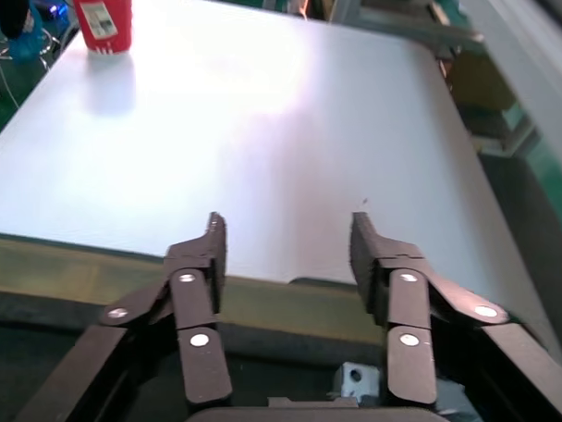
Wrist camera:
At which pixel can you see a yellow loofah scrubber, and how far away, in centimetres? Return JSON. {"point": null, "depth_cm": null}
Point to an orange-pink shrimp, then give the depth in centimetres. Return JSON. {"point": null, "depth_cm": null}
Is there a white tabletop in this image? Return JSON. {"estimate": true}
